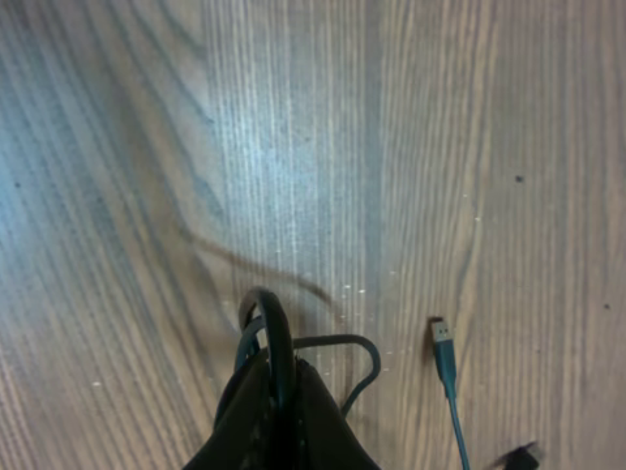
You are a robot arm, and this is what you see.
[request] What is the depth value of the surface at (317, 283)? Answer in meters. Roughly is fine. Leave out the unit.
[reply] 0.25
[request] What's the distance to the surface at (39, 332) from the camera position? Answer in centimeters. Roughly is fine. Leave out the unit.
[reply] 21
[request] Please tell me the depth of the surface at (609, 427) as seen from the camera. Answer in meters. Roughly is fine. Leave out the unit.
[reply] 0.39
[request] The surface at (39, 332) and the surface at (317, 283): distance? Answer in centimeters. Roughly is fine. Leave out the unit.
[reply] 15
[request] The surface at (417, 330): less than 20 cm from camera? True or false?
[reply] False.
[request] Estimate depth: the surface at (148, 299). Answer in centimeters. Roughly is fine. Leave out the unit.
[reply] 22
